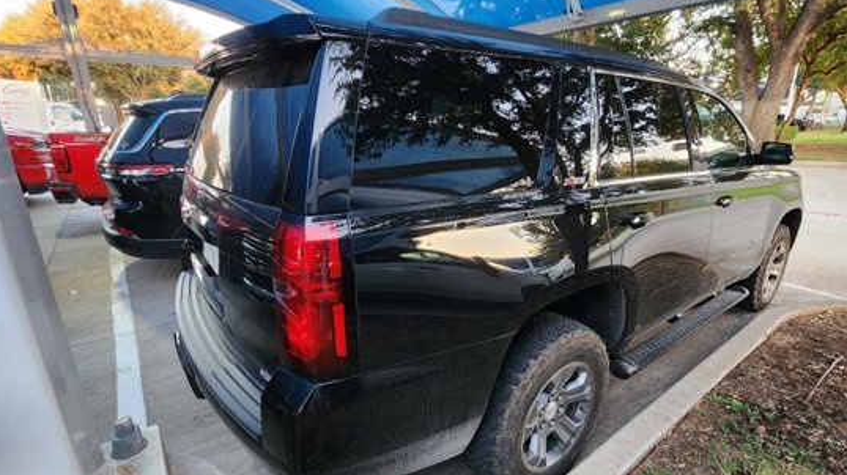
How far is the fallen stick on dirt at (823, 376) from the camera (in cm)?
299.4
